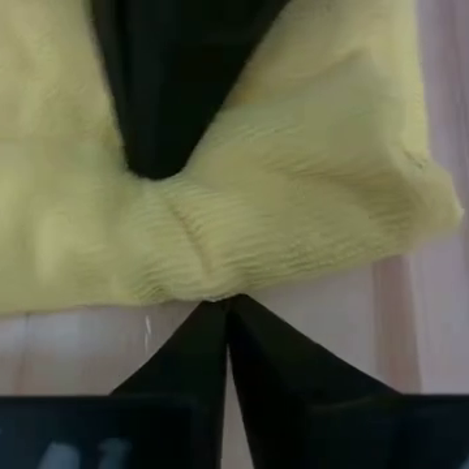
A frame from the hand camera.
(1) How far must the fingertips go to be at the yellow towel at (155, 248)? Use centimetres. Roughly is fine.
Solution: 3 cm
